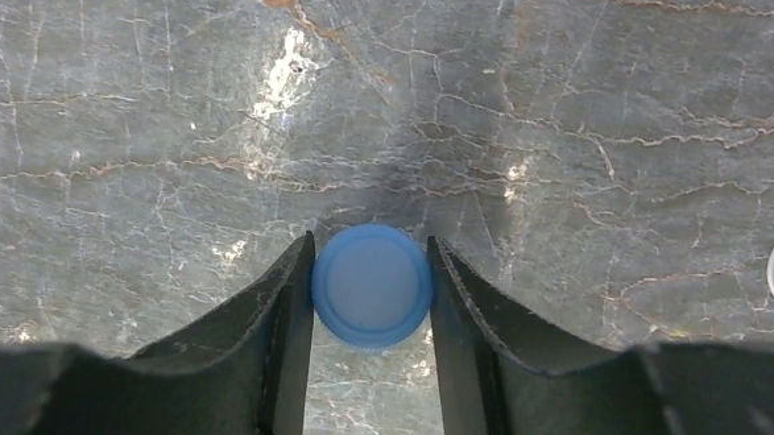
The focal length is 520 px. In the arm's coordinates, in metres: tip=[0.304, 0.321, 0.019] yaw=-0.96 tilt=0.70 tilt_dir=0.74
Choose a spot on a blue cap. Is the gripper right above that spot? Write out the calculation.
Blue cap: pixel (372, 278)
Where the gripper would land: (373, 249)
Gap right in the picture ≈ 0.002 m
Gap up in the picture ≈ -0.001 m
Picture right, in the arm's axes = (cos(yaw), sin(yaw)) = (cos(-0.96), sin(-0.96)) = (0.574, -0.819)
Picture up, in the arm's axes = (-sin(yaw), cos(yaw)) = (0.819, 0.574)
Move = gap right × picture right + gap up × picture up = 0.002 × (0.574, -0.819) + (-0.001) × (0.819, 0.574) = (0.000, -0.002) m
New position = tip + move = (0.304, 0.321) + (0.000, -0.002) = (0.304, 0.319) m
Distance to move = √(0.000² + (-0.002)²) = 0.002 m
Lined up (within 0.02 m)? 0.002 < 0.02, so yes
